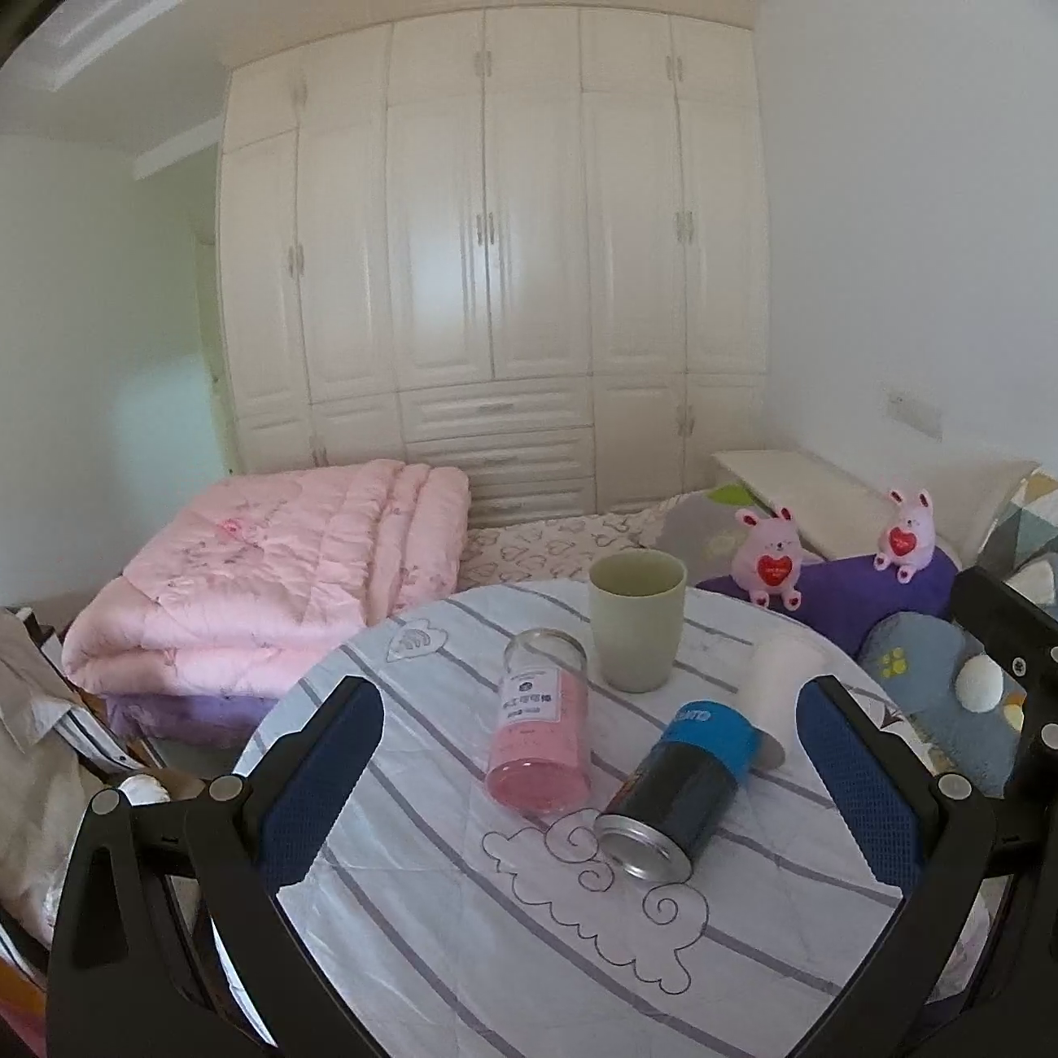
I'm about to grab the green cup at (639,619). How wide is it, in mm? 73
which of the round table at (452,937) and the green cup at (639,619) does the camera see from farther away green cup
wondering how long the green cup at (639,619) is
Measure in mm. 121
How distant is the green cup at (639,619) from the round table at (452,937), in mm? 257
